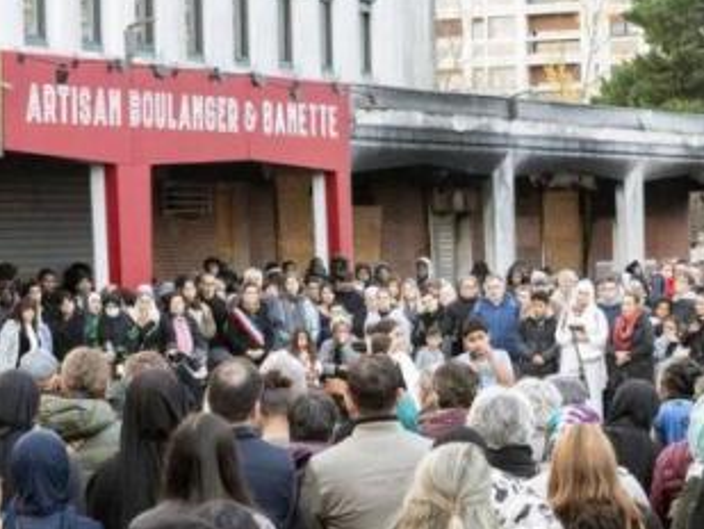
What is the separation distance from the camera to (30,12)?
35.0 m

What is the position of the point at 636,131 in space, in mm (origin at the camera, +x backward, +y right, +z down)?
(-49073, 5149, -2408)

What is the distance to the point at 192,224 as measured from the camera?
1593 inches

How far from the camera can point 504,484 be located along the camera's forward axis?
790cm

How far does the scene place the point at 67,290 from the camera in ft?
96.6

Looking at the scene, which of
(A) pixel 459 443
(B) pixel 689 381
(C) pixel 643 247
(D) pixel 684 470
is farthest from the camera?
(C) pixel 643 247

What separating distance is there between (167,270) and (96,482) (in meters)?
30.3

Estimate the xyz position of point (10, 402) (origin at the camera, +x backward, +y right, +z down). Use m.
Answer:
(-9.49, -1.21, 0.49)

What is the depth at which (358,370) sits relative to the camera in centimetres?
952

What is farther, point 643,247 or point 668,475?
point 643,247

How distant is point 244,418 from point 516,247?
4006 centimetres

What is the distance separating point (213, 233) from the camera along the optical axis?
40.9 m

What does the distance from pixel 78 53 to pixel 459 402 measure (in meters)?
24.2

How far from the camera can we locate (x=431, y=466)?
6.84m

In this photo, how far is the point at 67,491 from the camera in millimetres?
8391

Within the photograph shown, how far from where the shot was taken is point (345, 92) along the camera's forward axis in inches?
1570

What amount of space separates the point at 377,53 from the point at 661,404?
3301 cm

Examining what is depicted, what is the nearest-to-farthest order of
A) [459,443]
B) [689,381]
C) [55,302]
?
1. [459,443]
2. [689,381]
3. [55,302]

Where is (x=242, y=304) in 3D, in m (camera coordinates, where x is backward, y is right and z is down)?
(-27.72, -1.13, 0.41)

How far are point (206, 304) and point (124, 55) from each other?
9.64 metres

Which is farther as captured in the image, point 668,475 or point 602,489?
point 668,475

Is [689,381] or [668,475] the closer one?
[668,475]

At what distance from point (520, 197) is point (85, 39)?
15.9m
